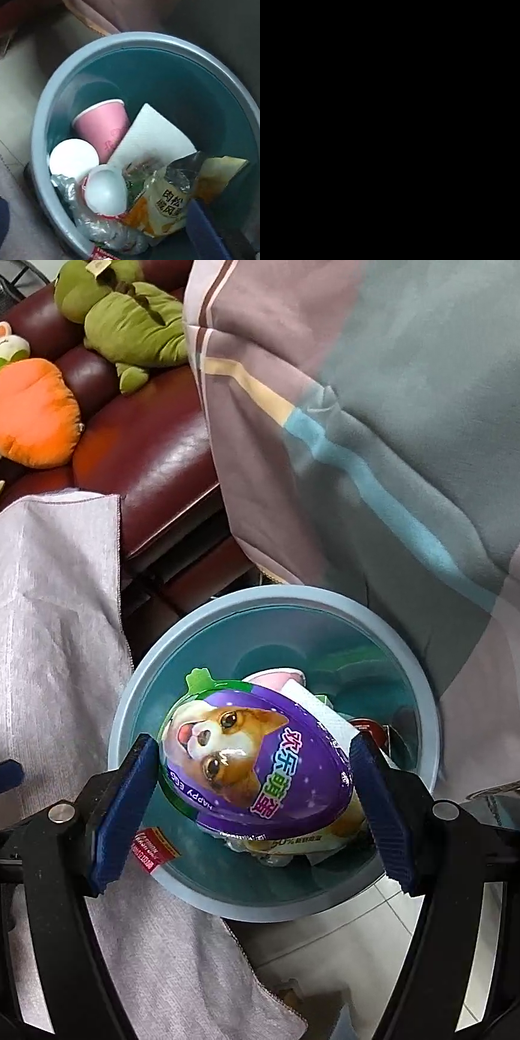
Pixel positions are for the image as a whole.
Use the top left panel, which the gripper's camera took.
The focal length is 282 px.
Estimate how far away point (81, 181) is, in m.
0.26
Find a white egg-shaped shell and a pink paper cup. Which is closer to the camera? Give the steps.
White egg-shaped shell: at (106, 189), depth ≈ 26.0 cm
Pink paper cup: at (104, 126), depth ≈ 32.2 cm
Compare the depths: 26.0 < 32.2
Answer: white egg-shaped shell
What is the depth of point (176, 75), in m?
0.30
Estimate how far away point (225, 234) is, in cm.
8.3
